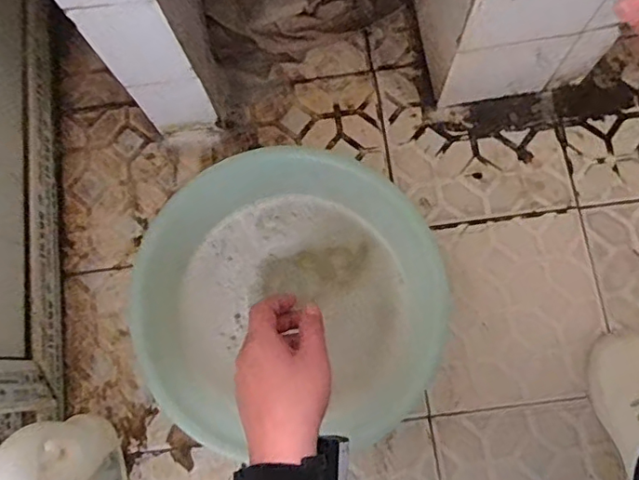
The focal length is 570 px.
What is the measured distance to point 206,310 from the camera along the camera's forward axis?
2.429 ft

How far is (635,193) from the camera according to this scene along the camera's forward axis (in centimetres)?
81.3

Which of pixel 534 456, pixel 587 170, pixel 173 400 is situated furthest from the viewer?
pixel 587 170

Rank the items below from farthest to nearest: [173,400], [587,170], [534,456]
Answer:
1. [587,170]
2. [534,456]
3. [173,400]

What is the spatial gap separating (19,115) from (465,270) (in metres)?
0.634

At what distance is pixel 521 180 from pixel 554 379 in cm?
27.9

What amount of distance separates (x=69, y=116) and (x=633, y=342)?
2.881ft

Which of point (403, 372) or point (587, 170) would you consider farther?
point (587, 170)

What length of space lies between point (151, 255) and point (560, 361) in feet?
1.821

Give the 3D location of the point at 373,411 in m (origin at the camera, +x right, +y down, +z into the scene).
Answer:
(0.071, 0.225, 0.745)

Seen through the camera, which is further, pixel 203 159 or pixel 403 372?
pixel 203 159

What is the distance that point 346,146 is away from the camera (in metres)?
0.846

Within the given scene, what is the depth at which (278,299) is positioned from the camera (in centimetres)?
51.4

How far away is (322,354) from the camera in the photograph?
18.34 inches

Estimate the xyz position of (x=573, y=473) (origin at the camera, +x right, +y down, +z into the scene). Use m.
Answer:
(0.326, 0.299, 0.730)

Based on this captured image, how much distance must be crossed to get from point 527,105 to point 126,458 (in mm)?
747

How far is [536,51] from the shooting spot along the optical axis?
728mm

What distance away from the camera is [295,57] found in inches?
34.05

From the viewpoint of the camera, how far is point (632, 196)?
0.810 m

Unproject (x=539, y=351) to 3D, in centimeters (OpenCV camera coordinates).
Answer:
(29.8, 15.0, 76.8)

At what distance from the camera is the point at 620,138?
830mm

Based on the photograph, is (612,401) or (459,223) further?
(459,223)

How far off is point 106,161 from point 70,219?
101 millimetres
